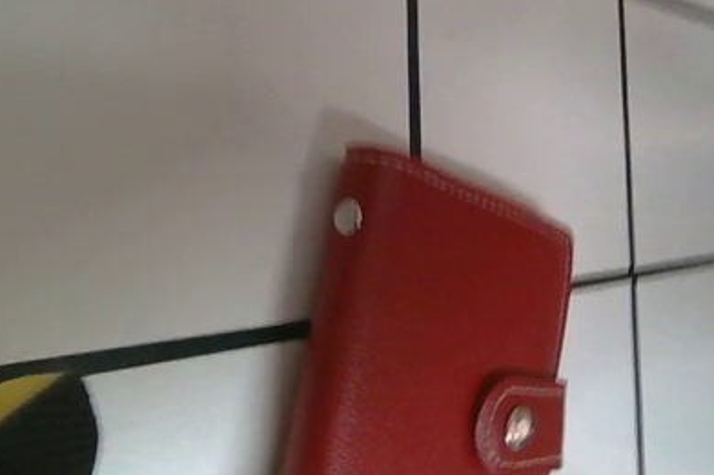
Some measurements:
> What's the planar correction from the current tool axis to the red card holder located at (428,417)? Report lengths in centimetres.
right 0.3 and down 4.8
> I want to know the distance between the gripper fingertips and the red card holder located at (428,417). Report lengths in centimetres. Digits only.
6.5
